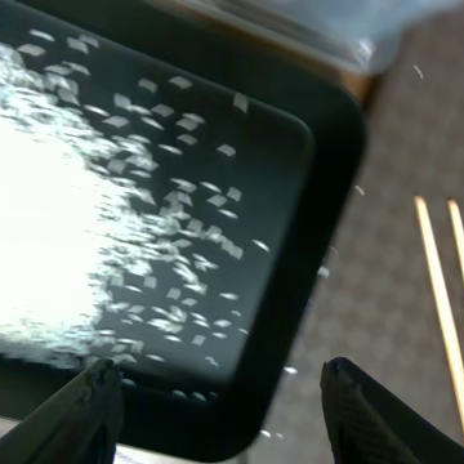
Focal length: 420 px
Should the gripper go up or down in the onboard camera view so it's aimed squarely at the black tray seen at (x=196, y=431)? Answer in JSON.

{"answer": "down"}

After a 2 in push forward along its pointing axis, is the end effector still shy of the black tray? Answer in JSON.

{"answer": true}

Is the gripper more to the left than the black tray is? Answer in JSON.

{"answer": false}

